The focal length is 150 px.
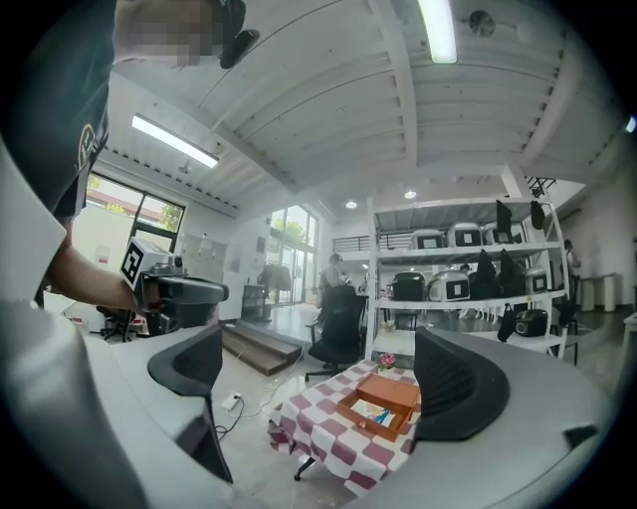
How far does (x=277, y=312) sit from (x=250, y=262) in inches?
65.68

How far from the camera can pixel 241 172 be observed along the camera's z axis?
7.355 feet

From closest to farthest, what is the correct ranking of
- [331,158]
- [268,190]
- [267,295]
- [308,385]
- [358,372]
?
1. [358,372]
2. [308,385]
3. [331,158]
4. [268,190]
5. [267,295]

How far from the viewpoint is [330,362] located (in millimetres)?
1305

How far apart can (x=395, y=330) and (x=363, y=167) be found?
89.30 inches

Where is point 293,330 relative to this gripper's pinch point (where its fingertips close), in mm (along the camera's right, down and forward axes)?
(-475, 1457, 2681)

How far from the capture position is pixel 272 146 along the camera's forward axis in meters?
1.765

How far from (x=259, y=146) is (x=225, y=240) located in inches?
93.62

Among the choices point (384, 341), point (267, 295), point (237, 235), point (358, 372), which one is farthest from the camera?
point (267, 295)

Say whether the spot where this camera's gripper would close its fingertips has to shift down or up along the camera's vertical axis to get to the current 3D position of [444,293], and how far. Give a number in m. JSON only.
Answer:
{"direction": "down", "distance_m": 0.262}

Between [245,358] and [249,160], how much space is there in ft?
8.877

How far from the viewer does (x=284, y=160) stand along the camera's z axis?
6.678 feet

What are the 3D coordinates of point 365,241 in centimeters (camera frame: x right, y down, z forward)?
(211.8, -59.6, 641.3)

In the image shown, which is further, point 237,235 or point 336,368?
point 237,235

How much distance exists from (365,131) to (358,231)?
5.317 m

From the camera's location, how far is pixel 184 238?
2172 millimetres

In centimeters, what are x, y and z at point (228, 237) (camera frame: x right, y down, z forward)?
(-217.9, -43.1, 336.9)

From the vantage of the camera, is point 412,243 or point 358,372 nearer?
point 358,372

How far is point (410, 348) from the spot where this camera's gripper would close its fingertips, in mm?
1363

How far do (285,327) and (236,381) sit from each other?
1.688m

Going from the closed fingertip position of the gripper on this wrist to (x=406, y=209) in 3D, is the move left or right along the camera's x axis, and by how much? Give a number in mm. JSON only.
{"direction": "right", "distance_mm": 814}

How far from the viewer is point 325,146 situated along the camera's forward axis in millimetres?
1760

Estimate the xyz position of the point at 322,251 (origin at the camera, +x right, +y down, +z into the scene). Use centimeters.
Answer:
(26.9, -17.6, 730.7)

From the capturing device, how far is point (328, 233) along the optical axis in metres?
7.349

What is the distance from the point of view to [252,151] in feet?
5.762

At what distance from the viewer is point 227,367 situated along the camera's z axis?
1.481 metres

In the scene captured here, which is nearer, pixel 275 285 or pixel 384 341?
pixel 384 341
